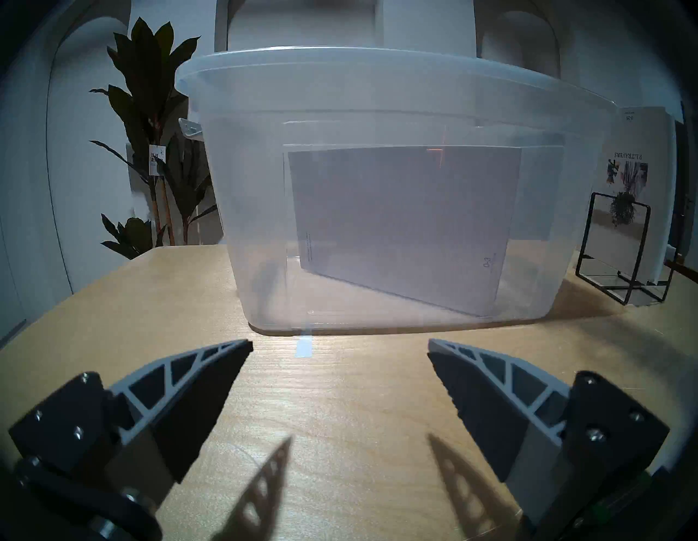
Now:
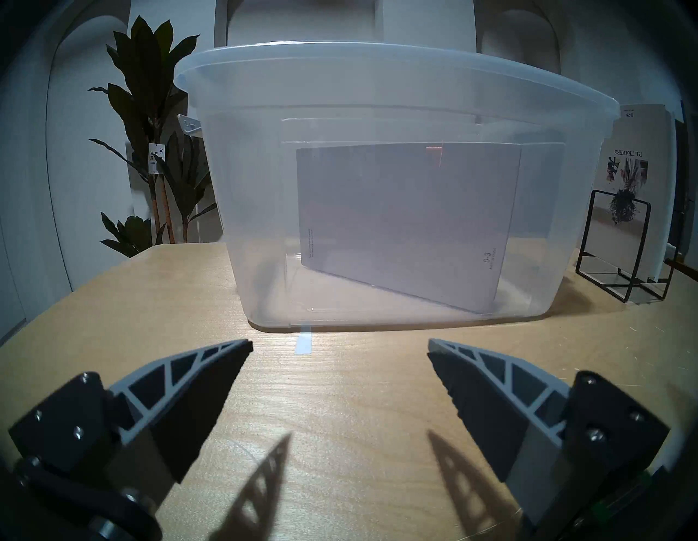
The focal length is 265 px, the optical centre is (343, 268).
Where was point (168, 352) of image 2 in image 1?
[168, 353]
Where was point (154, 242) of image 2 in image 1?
[154, 244]
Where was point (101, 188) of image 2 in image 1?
[102, 190]
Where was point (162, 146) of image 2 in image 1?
[162, 148]
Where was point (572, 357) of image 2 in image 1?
[572, 358]
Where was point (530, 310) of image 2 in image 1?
[530, 313]
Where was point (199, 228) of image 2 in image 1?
[200, 230]
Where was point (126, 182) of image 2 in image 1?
[127, 184]
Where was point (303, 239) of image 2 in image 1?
[302, 242]
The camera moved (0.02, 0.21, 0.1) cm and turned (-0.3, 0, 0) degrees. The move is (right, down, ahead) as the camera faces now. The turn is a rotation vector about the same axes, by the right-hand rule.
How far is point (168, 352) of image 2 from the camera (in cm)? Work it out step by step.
Match in image 1: (168, 353)
Lens distortion: too large to triangulate
Estimated depth: about 22.0 cm
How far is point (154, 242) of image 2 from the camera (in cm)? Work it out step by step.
Match in image 1: (154, 244)
Lens distortion: too large to triangulate
Estimated depth: about 116.5 cm
